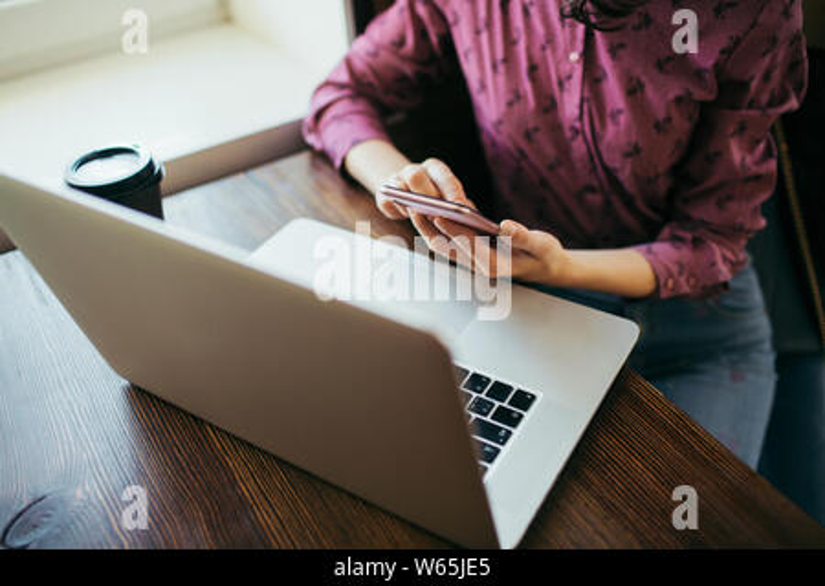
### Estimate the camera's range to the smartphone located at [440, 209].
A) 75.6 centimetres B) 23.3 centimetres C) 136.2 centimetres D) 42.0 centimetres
A

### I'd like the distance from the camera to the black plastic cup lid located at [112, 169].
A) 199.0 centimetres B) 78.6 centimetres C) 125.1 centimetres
B

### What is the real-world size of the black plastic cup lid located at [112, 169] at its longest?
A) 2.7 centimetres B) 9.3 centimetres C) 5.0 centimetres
B

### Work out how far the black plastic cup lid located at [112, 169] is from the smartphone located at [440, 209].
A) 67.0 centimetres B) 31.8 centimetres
B

